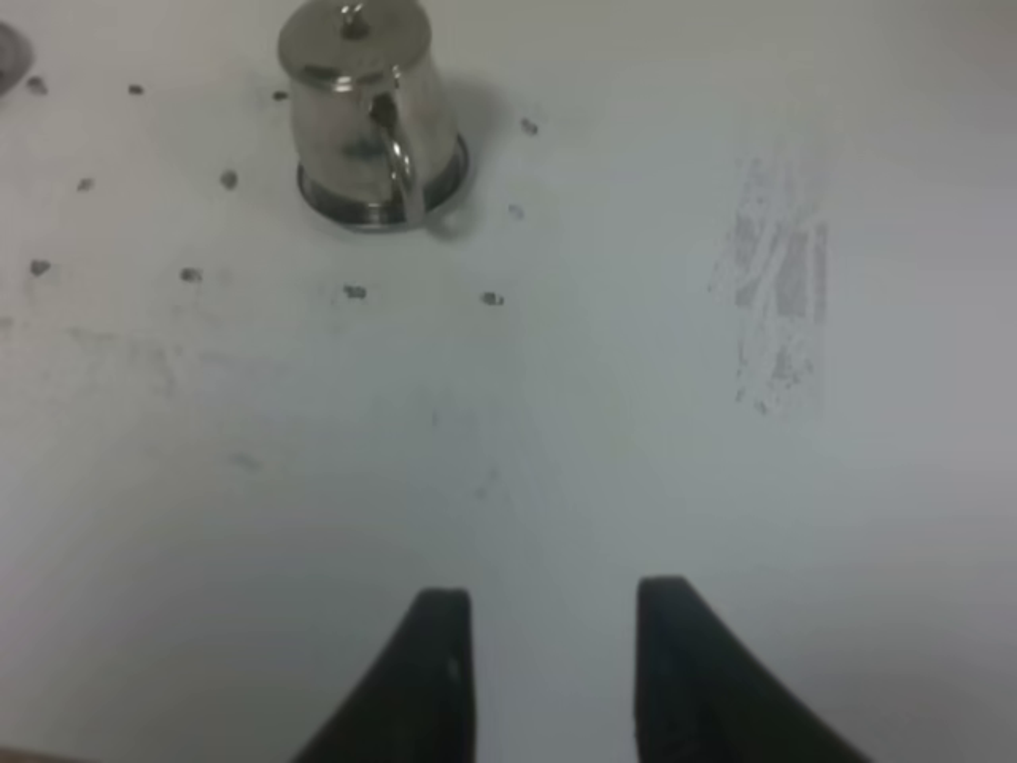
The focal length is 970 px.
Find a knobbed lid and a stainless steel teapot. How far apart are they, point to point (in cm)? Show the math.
Knobbed lid: at (337, 43), depth ≈ 43.9 cm
Stainless steel teapot: at (378, 143), depth ≈ 45.6 cm
Difference in the image plane ≈ 4.3 cm
Depth difference = 45.6 - 43.9 = 1.7 cm
Distance = √(difference in the image plane² + depth difference²) = √(4.3² + 1.7²) = 4.6 cm
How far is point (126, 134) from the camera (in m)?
0.56
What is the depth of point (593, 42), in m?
0.59
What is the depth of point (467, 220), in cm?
50.7
